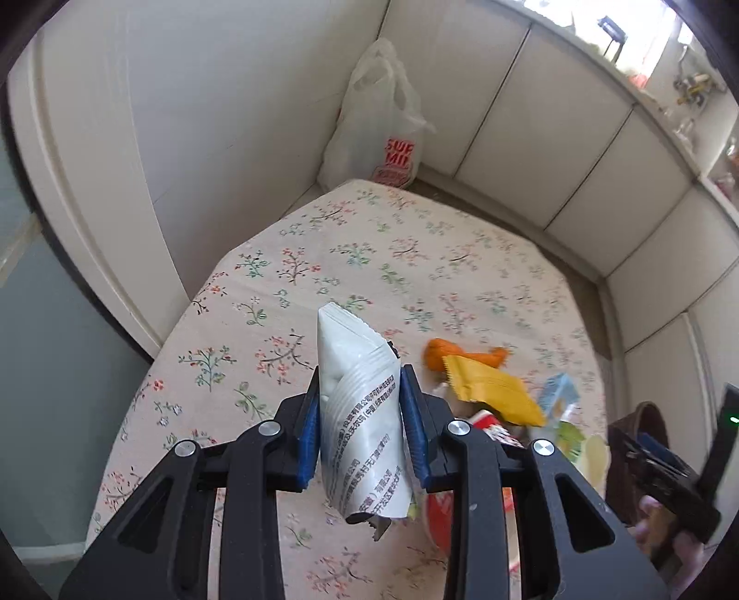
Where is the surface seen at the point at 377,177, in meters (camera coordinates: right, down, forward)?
(0.037, -0.368, 0.758)

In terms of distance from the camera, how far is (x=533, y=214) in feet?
2.92

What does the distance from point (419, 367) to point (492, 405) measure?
9.1cm

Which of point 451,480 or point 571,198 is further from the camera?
point 571,198

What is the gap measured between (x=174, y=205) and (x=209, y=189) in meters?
0.08

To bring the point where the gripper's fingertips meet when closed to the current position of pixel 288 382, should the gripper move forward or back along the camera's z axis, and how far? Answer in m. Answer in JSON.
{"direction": "forward", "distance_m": 0.124}

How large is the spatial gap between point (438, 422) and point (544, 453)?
3.5cm

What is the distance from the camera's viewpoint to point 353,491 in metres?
0.07

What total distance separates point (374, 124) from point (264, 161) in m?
0.33

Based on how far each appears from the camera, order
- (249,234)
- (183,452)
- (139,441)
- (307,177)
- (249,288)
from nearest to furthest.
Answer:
1. (183,452)
2. (139,441)
3. (249,288)
4. (249,234)
5. (307,177)

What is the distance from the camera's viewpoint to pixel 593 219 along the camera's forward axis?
77.5 cm

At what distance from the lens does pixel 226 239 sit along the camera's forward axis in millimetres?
510

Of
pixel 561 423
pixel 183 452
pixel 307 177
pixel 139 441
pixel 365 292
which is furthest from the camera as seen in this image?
pixel 307 177

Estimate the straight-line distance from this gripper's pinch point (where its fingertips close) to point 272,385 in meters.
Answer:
0.15

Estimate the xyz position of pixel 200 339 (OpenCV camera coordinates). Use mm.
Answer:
(-163, 34, 250)

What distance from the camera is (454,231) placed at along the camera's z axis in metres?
0.44

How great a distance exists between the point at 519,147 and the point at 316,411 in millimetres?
983

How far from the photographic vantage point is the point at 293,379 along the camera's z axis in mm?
257

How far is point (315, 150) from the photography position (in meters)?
0.69

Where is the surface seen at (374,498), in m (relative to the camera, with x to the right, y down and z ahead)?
(0.003, 0.058, 0.072)

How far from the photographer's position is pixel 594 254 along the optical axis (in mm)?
876

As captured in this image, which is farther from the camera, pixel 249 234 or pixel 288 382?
pixel 249 234

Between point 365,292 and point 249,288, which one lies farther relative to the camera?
point 365,292

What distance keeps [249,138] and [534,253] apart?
0.58m

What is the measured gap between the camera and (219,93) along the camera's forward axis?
0.28 meters

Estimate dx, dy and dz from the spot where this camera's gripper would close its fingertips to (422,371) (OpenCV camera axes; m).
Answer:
(0.062, 0.035, 0.163)

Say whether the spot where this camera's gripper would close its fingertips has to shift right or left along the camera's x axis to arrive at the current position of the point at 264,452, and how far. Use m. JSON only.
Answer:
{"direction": "left", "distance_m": 0.027}
